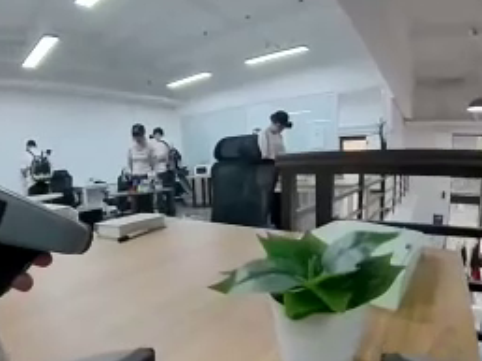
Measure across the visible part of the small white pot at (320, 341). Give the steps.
True size ≈ 8.3 cm
Opposite edges: (276, 341), (359, 346)
Apparent size = sqrt((359 - 276)^2 + (346 - 341)^2) = 83 px
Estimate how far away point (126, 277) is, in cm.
55.7
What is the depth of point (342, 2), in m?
1.684
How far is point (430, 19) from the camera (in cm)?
354.7
